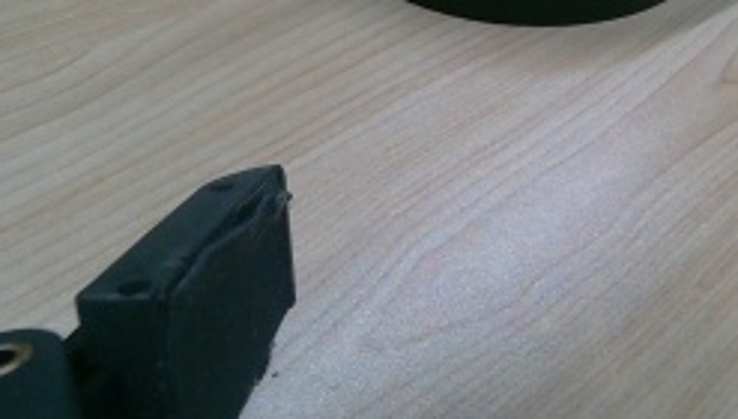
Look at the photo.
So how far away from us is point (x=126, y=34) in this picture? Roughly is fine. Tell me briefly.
Depth: 8 inches.
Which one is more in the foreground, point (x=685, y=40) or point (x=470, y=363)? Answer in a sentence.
The closer one is point (x=470, y=363).
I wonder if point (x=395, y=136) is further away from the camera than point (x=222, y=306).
Yes
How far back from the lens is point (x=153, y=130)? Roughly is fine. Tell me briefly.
Roughly 7 inches.
